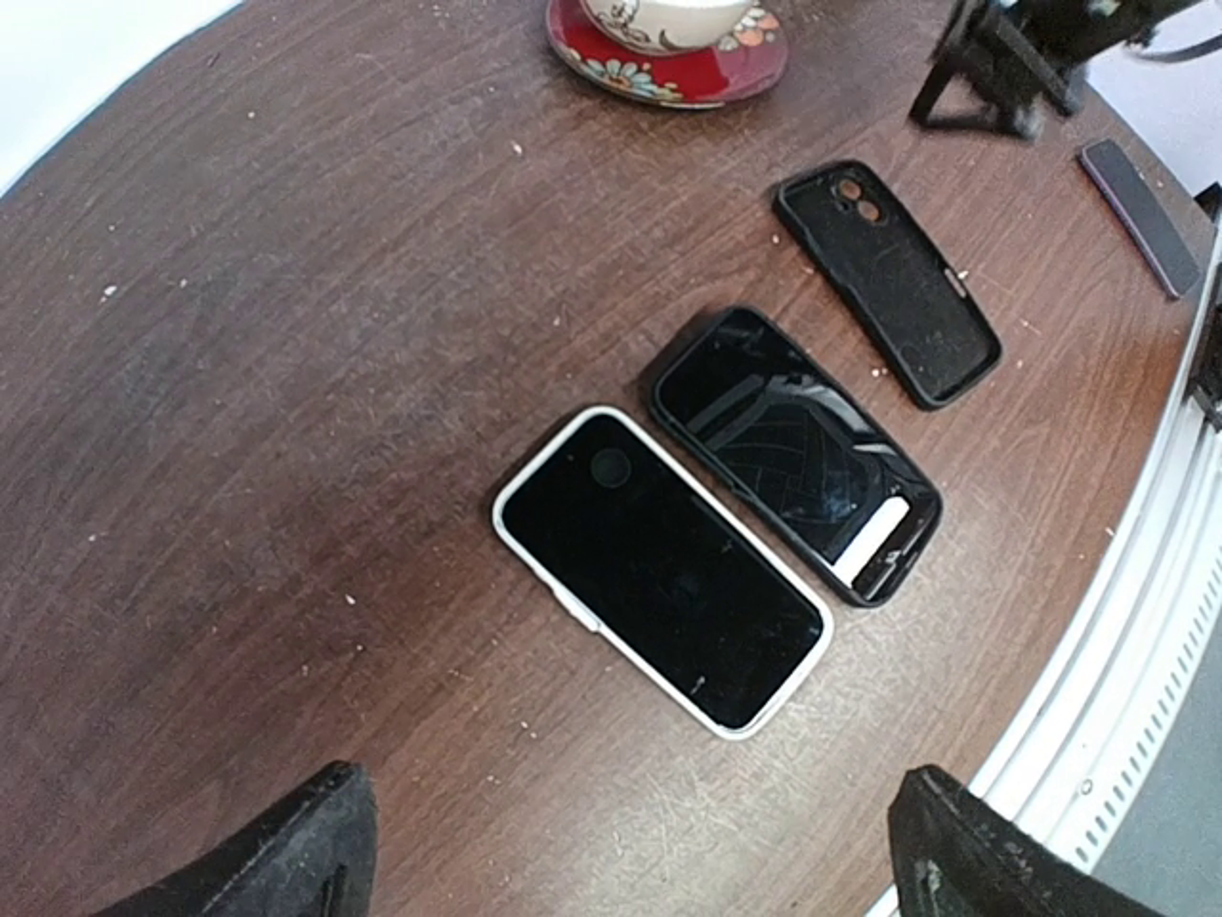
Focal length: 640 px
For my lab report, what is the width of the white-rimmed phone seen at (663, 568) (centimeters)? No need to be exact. I'd put it at 7 centimeters.
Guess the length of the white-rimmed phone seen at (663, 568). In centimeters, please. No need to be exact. It's about 15 centimeters long.
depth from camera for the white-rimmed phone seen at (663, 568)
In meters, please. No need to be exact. I'd estimate 0.27 meters.
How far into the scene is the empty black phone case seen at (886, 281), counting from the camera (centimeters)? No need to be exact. I'd say 33 centimeters.
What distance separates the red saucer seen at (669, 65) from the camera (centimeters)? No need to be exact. The red saucer seen at (669, 65) sits about 34 centimeters away.
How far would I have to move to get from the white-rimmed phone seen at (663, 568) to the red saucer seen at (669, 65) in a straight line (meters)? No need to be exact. Roughly 0.30 meters.
